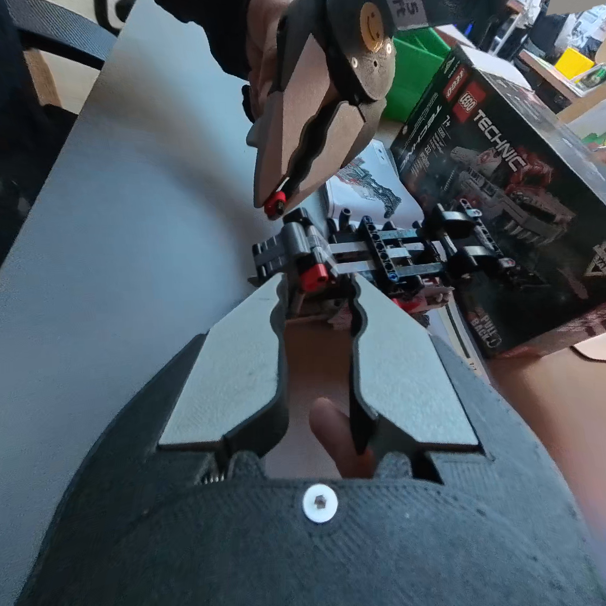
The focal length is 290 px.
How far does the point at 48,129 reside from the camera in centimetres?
30.1

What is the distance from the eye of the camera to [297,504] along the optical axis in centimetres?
5.0

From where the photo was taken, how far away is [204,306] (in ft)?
0.712

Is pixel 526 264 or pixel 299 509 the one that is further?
pixel 526 264

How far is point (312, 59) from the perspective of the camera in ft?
0.564

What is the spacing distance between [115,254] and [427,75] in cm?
51.6

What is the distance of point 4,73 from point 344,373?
14.02 inches

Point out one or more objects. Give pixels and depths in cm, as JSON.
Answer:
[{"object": "model", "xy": [366, 258], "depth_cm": 19.3}]

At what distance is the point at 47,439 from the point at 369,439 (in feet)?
0.558

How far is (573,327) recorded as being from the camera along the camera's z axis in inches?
8.69

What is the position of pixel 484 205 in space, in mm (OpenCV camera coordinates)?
(178, -95, 272)

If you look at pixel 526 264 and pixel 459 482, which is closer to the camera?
pixel 459 482

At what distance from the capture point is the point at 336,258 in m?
0.189

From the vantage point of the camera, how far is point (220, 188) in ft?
0.943

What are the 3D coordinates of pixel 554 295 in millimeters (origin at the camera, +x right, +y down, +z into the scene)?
(196, -6, 214)

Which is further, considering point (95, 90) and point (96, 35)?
point (96, 35)

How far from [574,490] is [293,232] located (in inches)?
12.05

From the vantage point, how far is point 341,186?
1.067 ft
